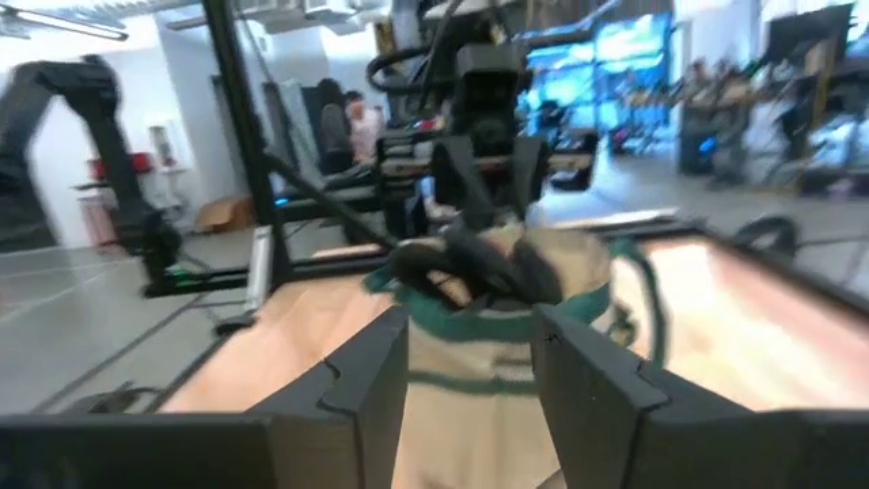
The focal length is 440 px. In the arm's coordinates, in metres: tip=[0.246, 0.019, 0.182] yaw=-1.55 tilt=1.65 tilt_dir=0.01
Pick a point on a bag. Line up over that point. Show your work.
Bag: pixel (475, 429)
Spot straight below the gripper: below the picture
Error right in the picture ≈ -0.001 m
Error up in the picture ≈ 0.124 m
Picture right, in the arm's axes = (cos(yaw), sin(yaw)) = (cos(-1.55), sin(-1.55)) = (0.021, -1.000)
Picture up, in the arm's axes = (-sin(yaw), cos(yaw)) = (1.000, 0.021)
Move = error right × picture right + error up × picture up = -0.001 × (0.021, -1.000) + 0.124 × (1.000, 0.021) = (0.124, 0.004) m
Target = tip + move = (0.246, 0.019) + (0.124, 0.004) = (0.370, 0.023) m
Length of the move = √(0.124² + 0.004²) = 0.124 m
Lined up before the move (within 0.02 m)? 0.124 ≥ 0.02, so no
